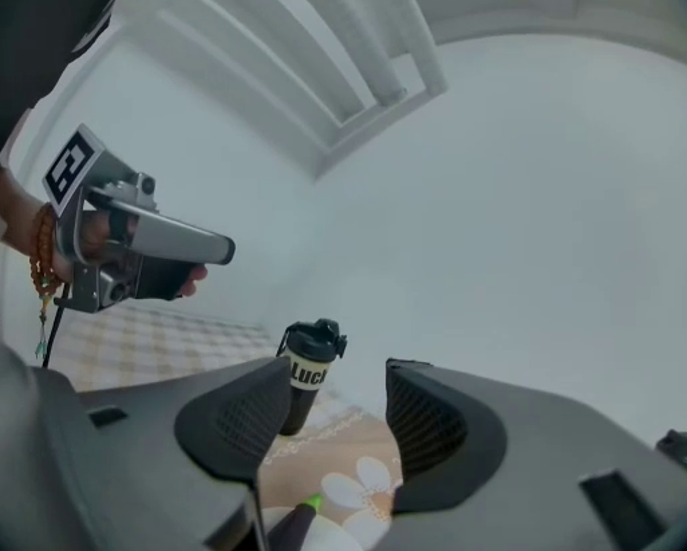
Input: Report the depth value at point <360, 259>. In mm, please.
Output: around 618 mm
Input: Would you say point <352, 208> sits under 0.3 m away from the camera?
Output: no
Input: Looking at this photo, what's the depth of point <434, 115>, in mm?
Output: around 584 mm
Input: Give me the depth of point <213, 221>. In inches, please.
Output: around 24 in
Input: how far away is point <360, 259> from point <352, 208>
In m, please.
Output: around 0.20 m
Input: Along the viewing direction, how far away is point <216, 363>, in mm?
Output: around 418 mm
